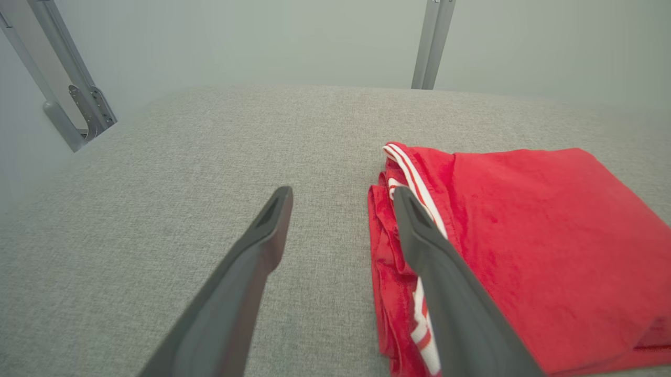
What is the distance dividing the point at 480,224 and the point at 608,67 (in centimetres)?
86.4

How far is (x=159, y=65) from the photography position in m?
0.728

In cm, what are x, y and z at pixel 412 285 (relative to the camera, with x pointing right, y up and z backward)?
(4.6, -6.6, -15.4)

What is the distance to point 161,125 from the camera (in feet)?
1.052

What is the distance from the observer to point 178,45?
68.9 cm

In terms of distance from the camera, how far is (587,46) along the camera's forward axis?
63.1 centimetres

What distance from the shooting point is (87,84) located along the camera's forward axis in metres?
0.745

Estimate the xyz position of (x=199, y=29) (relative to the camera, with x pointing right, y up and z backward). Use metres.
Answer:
(-0.363, 0.387, -0.658)

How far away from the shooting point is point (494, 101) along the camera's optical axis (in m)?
0.383

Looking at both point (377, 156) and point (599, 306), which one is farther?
point (377, 156)

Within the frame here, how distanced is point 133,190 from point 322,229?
179mm

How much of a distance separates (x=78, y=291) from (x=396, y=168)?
24.2 cm

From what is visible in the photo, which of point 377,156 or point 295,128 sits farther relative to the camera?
point 295,128

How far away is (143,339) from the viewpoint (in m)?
0.140

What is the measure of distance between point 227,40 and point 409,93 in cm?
54.3

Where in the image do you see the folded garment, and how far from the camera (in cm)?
(524,246), 15.8 cm

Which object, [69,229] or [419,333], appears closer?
[419,333]

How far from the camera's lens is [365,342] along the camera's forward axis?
0.471ft
